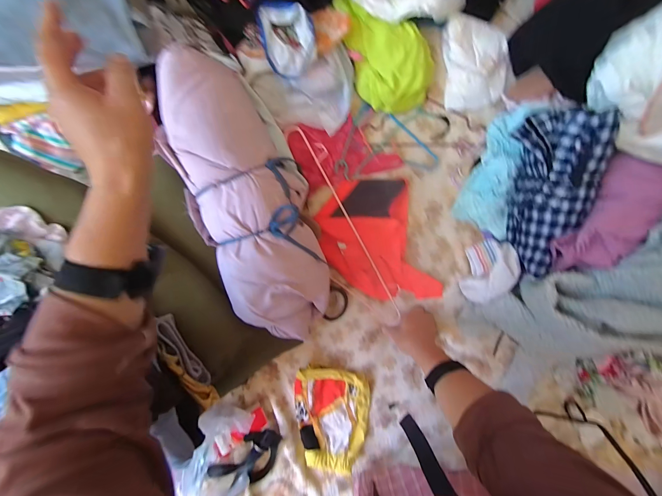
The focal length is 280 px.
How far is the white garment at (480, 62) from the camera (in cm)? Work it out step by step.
Endpoints: (462, 13), (462, 112)
Real span: about 19.0 cm
Span in pixels = 112 - 13 = 99 px
Depth = focal length * real span / span in pixels = 280 * 19.0 / 99 = 53.7 cm
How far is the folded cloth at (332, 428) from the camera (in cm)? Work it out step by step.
Endpoints: (332, 367), (332, 473)
Real span: about 23.1 cm
Span in pixels = 473 - 367 = 106 px
Depth = focal length * real span / span in pixels = 280 * 23.1 / 106 = 61.0 cm
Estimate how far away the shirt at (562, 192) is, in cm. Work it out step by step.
Endpoints: (564, 107), (542, 277)
Real span: about 30.3 cm
Span in pixels = sqrt((564 - 542)^2 + (277 - 107)^2) = 171 px
Depth = focal length * real span / span in pixels = 280 * 30.3 / 171 = 49.6 cm
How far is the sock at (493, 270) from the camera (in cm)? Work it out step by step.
Endpoints: (488, 238), (488, 301)
Real span: about 13.1 cm
Span in pixels = 301 - 238 = 63 px
Depth = focal length * real span / span in pixels = 280 * 13.1 / 63 = 58.2 cm
